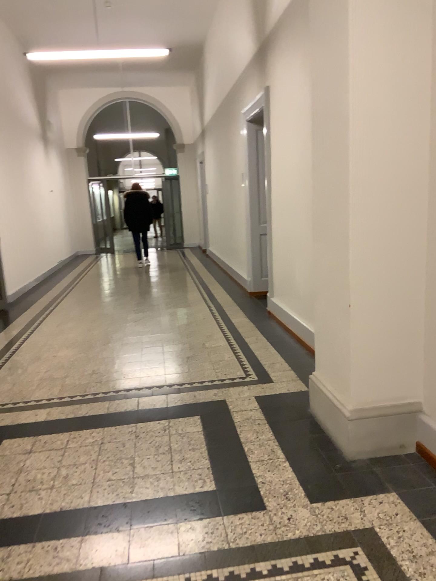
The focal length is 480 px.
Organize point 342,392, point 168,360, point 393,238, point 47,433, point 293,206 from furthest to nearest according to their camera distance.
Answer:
point 293,206 > point 168,360 > point 47,433 > point 342,392 > point 393,238

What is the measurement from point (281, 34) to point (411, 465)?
3865mm

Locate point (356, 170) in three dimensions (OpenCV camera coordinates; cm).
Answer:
(66, -54, 228)

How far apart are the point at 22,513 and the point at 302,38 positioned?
3.79 meters

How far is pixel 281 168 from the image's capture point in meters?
4.71

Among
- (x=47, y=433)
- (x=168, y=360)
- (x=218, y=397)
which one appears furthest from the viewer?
(x=168, y=360)

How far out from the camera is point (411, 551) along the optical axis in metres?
1.85

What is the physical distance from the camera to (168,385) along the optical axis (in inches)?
142

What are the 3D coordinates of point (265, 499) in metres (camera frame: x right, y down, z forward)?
(0.22, 0.99, 2.20)

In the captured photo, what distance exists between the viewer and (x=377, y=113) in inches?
88.8

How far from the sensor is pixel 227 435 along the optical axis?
2816 millimetres

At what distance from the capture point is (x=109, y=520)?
213 cm

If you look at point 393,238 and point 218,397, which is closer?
point 393,238

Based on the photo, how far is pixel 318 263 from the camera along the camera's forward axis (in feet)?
9.18

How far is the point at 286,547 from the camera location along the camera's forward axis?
74.8 inches

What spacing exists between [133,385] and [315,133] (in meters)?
2.23

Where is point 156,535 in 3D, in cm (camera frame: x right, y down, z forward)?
(-25, 105, 201)

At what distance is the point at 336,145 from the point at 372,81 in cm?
34

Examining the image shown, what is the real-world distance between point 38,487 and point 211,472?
86 cm

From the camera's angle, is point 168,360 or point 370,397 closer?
point 370,397

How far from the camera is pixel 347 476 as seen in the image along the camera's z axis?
235cm

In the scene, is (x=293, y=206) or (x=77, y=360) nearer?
(x=77, y=360)

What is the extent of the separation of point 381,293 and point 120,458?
1.65 m
